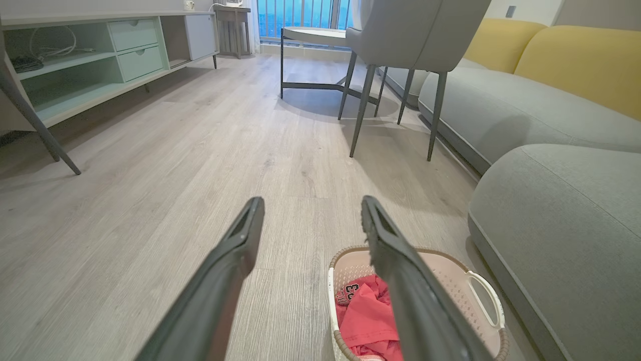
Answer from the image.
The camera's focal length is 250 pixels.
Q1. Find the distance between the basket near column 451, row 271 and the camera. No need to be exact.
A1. Its depth is about 52 cm.

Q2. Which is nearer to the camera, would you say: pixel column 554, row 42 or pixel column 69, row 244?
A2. It looks like pixel column 69, row 244 is nearer.

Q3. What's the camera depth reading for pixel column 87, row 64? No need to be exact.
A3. Close to 123 cm.

